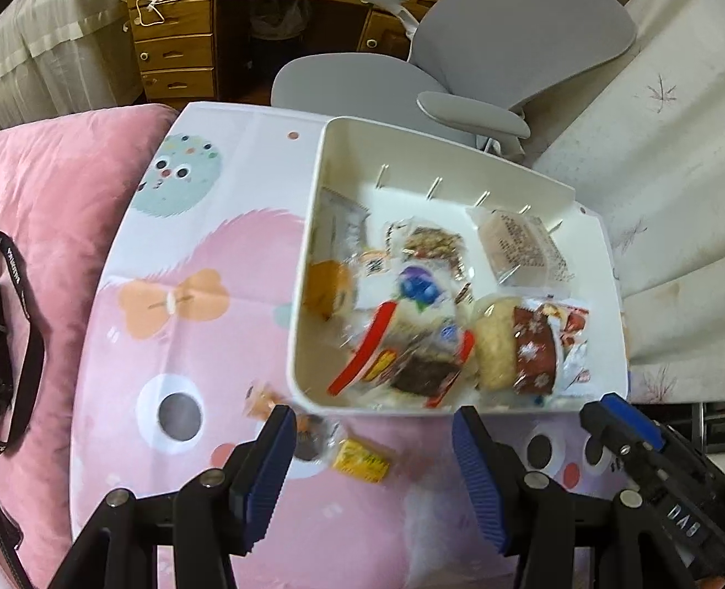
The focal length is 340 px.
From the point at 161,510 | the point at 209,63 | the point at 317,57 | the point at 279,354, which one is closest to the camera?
the point at 161,510

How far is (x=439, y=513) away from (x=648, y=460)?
0.698 ft

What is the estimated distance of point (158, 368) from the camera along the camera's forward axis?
25.2 centimetres

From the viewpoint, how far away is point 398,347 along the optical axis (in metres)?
0.21

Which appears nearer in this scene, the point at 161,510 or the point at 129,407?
the point at 161,510

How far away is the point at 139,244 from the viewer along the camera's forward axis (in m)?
0.28

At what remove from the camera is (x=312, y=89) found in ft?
2.25

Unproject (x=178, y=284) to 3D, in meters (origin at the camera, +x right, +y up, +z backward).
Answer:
(-0.169, 0.013, -0.281)

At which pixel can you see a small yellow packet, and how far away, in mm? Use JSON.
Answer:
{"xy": [363, 459], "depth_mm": 246}

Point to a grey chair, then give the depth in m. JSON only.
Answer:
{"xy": [482, 65], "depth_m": 0.584}

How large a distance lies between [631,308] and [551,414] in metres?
0.24

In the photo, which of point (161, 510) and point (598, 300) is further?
point (598, 300)

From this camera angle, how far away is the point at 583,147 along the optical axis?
0.46 m

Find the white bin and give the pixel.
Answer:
[312, 262]

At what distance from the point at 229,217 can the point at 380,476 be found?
0.912 feet

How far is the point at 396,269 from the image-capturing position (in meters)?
0.23

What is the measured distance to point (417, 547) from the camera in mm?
243

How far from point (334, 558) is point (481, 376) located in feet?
0.69

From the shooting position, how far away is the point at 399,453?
273 mm

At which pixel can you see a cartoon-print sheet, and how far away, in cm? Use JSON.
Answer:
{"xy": [179, 307], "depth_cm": 27.5}

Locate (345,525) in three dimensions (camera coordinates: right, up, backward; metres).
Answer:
(-0.016, -0.195, -0.240)
